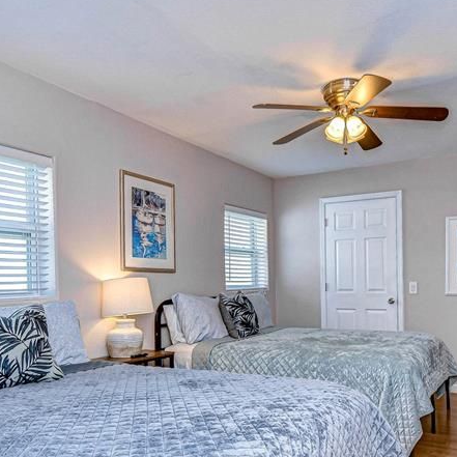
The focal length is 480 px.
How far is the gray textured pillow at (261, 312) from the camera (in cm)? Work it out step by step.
Endpoints: (254, 290), (270, 327)
Physical size ~ 39.5 cm
Size in the image = sqrt((270 - 254)**2 + (327 - 290)**2) = 40 px
Depth = focal length * physical size / size in the image = 480 * 39.5 / 40 = 474.0 cm
